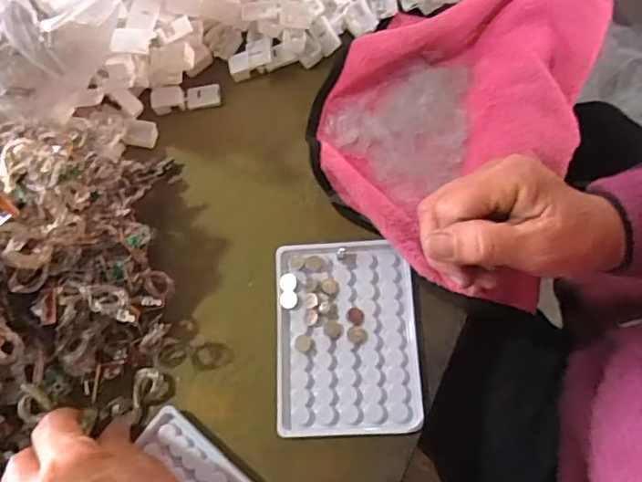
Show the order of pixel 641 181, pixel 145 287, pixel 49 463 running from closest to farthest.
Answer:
1. pixel 49 463
2. pixel 641 181
3. pixel 145 287

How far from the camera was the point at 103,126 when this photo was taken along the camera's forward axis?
0.410 m

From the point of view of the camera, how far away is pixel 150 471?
28.3cm

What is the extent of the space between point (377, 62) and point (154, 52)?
0.175 meters

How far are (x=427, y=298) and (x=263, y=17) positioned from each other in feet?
0.827

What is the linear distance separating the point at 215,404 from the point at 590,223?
0.262 meters

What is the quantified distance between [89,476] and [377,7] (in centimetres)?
39.6

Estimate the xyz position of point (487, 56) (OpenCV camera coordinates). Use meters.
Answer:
(0.129, -0.143, 0.424)

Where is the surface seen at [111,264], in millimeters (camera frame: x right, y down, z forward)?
(-138, 15, 359)

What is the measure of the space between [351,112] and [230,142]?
0.333 feet

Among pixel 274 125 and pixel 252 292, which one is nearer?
pixel 252 292

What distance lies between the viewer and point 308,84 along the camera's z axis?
1.469 feet

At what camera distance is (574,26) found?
1.354 feet

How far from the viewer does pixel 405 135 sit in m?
0.411

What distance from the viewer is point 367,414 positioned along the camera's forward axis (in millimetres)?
358

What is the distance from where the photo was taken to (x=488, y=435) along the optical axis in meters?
0.402

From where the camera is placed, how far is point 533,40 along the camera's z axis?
16.30 inches

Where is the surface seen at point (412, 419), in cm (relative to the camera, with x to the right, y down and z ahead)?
(5.9, 11.5, 35.3)

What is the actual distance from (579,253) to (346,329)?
0.153 meters

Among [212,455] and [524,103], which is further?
[524,103]

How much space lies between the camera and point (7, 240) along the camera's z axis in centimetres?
32.2

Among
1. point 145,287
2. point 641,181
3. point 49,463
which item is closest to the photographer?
point 49,463

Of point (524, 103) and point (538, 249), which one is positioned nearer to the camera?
point (538, 249)
